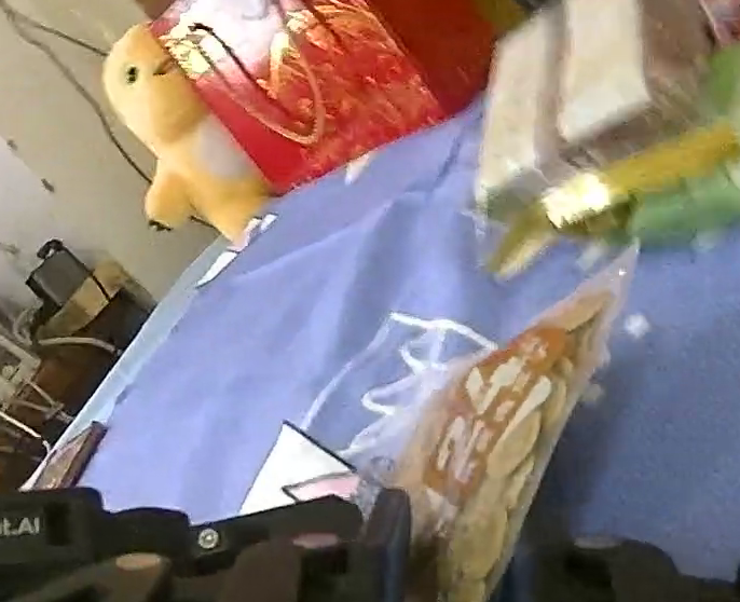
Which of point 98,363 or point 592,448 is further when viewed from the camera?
point 98,363

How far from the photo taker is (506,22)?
592 millimetres

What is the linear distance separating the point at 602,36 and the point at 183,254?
758 millimetres

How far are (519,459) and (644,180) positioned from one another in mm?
101

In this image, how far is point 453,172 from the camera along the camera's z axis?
1.331 feet

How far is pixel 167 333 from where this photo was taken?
623 millimetres

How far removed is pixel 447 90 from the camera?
544 mm

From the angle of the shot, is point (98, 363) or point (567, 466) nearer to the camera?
point (567, 466)

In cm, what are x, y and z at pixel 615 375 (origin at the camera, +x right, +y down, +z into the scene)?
(6.0, 1.8, 19.1)

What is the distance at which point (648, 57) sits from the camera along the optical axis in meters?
0.20

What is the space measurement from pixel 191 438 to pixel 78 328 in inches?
21.02

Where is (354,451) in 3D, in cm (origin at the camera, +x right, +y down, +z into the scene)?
(-0.5, 4.9, 26.1)

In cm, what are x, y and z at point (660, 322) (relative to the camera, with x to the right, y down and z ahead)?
(7.3, 0.5, 19.4)

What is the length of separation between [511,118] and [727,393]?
12.1 centimetres

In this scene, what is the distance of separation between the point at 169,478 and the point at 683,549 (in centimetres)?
28.8

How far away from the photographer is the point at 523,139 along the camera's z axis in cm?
23.0

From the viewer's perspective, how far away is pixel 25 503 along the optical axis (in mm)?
163

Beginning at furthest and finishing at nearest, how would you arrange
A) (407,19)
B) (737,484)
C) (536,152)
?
(407,19)
(536,152)
(737,484)

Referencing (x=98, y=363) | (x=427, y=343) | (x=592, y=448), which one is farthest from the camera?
(x=98, y=363)

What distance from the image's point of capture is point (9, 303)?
3.628 feet

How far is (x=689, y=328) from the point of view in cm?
18.3

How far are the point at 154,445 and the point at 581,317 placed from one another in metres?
0.33

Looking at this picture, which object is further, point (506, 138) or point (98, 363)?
point (98, 363)
